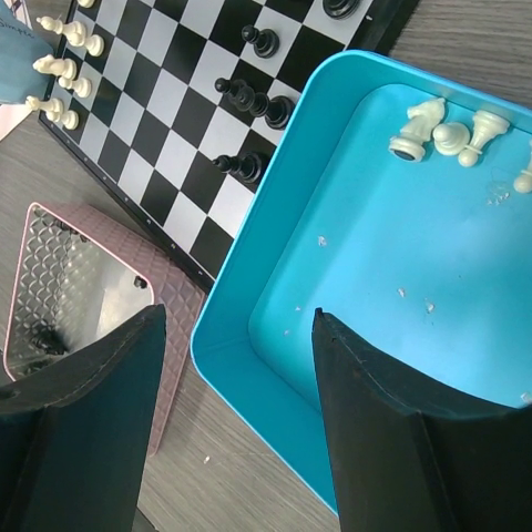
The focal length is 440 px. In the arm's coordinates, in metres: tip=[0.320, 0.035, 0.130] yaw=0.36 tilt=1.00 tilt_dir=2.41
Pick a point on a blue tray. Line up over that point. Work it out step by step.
Blue tray: pixel (350, 227)
Where the gripper would land: (362, 293)
Gap right in the picture ≈ -0.007 m
Gap up in the picture ≈ 0.037 m
Picture right, in the arm's axes = (cos(yaw), sin(yaw)) = (cos(0.36), sin(0.36)) = (0.936, 0.352)
Picture up, in the arm's axes = (-sin(yaw), cos(yaw)) = (-0.352, 0.936)
Move = gap right × picture right + gap up × picture up = -0.007 × (0.936, 0.352) + 0.037 × (-0.352, 0.936) = (-0.020, 0.032) m
Goal = tip + move = (0.320, 0.035) + (-0.020, 0.032) = (0.300, 0.067) m
Length of the move = √((-0.020)² + 0.032²) = 0.038 m
Lined up to begin with (within 0.02 m)? 0.038 ≥ 0.02, so no
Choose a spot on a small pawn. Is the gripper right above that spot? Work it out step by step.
Small pawn: pixel (491, 126)
Where the gripper would land: (362, 293)
Gap right in the picture ≈ 0.064 m
Gap up in the picture ≈ 0.079 m
Picture right, in the arm's axes = (cos(yaw), sin(yaw)) = (cos(0.36), sin(0.36)) = (0.936, 0.352)
Picture up, in the arm's axes = (-sin(yaw), cos(yaw)) = (-0.352, 0.936)
Move = gap right × picture right + gap up × picture up = 0.064 × (0.936, 0.352) + 0.079 × (-0.352, 0.936) = (0.032, 0.096) m
Goal = tip + move = (0.320, 0.035) + (0.032, 0.096) = (0.352, 0.131) m
Length of the move = √(0.032² + 0.096²) = 0.101 m
Lined up (within 0.02 m)? 0.101 ≥ 0.02, so no
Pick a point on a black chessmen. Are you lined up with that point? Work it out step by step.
Black chessmen: pixel (264, 41)
Where the gripper would land: (362, 293)
Gap right in the picture ≈ -0.048 m
Gap up in the picture ≈ 0.142 m
Picture right, in the arm's axes = (cos(yaw), sin(yaw)) = (cos(0.36), sin(0.36)) = (0.936, 0.352)
Picture up, in the arm's axes = (-sin(yaw), cos(yaw)) = (-0.352, 0.936)
Move = gap right × picture right + gap up × picture up = -0.048 × (0.936, 0.352) + 0.142 × (-0.352, 0.936) = (-0.095, 0.116) m
Goal = tip + move = (0.320, 0.035) + (-0.095, 0.116) = (0.225, 0.151) m
Length of the move = √((-0.095)² + 0.116²) = 0.150 m
Lined up (within 0.02 m)? 0.150 ≥ 0.02, so no
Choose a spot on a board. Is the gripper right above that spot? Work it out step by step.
Board: pixel (156, 122)
Where the gripper would land: (362, 293)
Gap right in the picture ≈ -0.149 m
Gap up in the picture ≈ 0.117 m
Picture right, in the arm's axes = (cos(yaw), sin(yaw)) = (cos(0.36), sin(0.36)) = (0.936, 0.352)
Picture up, in the arm's axes = (-sin(yaw), cos(yaw)) = (-0.352, 0.936)
Move = gap right × picture right + gap up × picture up = -0.149 × (0.936, 0.352) + 0.117 × (-0.352, 0.936) = (-0.181, 0.057) m
Goal = tip + move = (0.320, 0.035) + (-0.181, 0.057) = (0.139, 0.092) m
Length of the move = √((-0.181)² + 0.057²) = 0.190 m
Lined up (within 0.02 m)? 0.190 ≥ 0.02, so no
